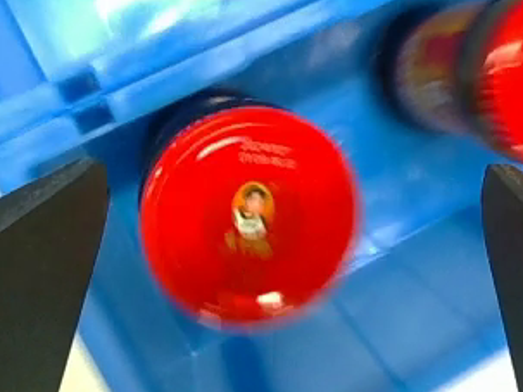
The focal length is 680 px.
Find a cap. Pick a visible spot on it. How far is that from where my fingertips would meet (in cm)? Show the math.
Where the fingertips would meet: pixel (290, 177), depth ≈ 14.9 cm
Cap: pixel (249, 202), depth ≈ 20.0 cm
Ahead = object depth − fingertip depth = 20.0 − 14.9 = 5.1 cm
Right of the fingertips ≈ -1.4 cm
Down from the fingertips ≈ 1.3 cm
Straight-line distance = √(ahead² + right² + down²) = √(5.1² + (-1.4)² + 1.3²) = 5.4 cm
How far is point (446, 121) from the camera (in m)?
0.278
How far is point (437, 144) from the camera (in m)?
0.358
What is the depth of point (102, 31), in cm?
31.4
